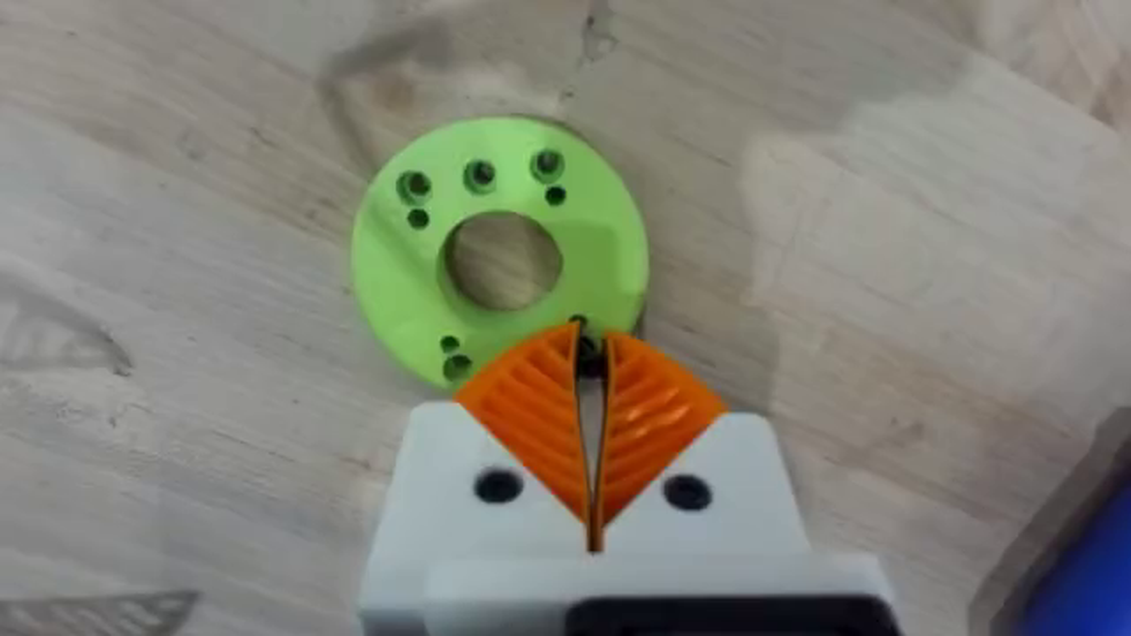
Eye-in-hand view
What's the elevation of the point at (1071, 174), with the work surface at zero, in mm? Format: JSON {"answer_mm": 0}
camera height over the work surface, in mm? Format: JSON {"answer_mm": 201}
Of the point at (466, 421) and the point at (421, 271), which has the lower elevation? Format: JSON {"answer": "point at (421, 271)"}
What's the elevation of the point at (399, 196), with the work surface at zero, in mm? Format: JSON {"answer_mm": 18}
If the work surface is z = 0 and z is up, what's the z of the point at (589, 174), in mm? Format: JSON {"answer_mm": 18}
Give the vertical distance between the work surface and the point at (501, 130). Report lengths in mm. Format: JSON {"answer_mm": 17}
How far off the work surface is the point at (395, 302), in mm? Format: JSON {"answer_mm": 19}
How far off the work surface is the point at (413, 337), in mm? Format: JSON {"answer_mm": 19}
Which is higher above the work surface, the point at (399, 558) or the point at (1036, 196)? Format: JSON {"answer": "point at (399, 558)"}
